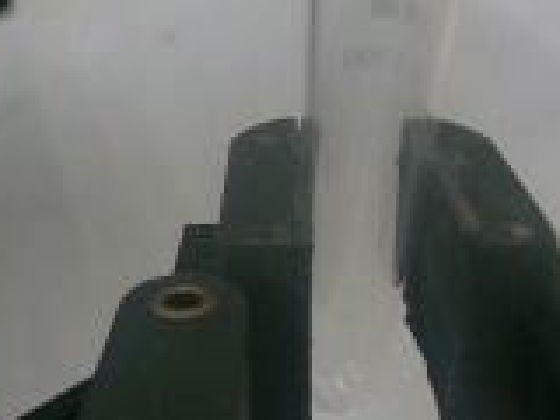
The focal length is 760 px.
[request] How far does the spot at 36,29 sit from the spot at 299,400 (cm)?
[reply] Approximately 28.6 cm.
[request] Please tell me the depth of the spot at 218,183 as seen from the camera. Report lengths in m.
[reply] The spot at 218,183 sits about 0.252 m away.
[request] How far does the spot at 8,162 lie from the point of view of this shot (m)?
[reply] Close to 0.279 m.
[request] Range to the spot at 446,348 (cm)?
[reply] The camera is 8.4 cm from the spot at 446,348.
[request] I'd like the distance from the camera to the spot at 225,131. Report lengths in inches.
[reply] Close to 10.5 in.
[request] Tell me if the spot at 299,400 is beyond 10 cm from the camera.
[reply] no
